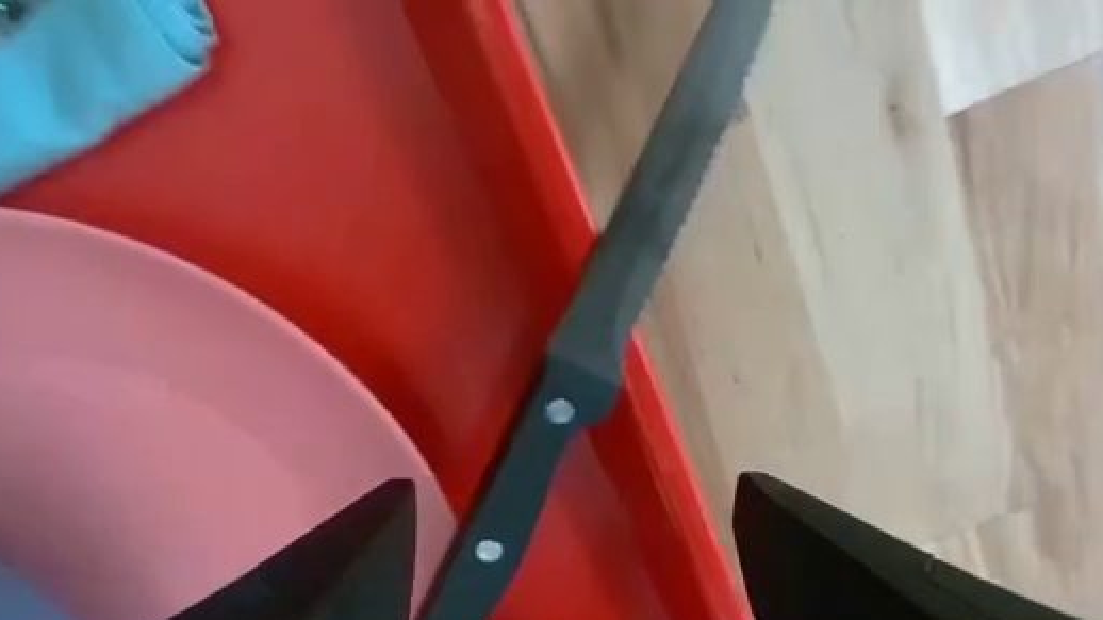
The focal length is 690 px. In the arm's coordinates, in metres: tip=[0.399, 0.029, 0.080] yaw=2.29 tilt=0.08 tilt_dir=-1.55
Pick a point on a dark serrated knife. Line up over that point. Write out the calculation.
Dark serrated knife: at (573, 395)
Going straight down, the gripper lands at: (572, 411)
Gap right in the picture ≈ 0.000 m
Gap up in the picture ≈ 0.004 m
Picture right, in the arm's axes = (cos(yaw), sin(yaw)) = (cos(2.29), sin(2.29)) = (-0.659, 0.752)
Picture up, in the arm's axes = (-sin(yaw), cos(yaw)) = (-0.752, -0.659)
Move = gap right × picture right + gap up × picture up = 0.000 × (-0.659, 0.752) + 0.004 × (-0.752, -0.659) = (-0.003, -0.003) m
Target = tip + move = (0.399, 0.029) + (-0.003, -0.003) = (0.396, 0.026) m
Distance to move = √((-0.003)² + (-0.003)²) = 0.004 m
Lined up to begin with (within 0.02 m)? 0.004 < 0.02, so yes
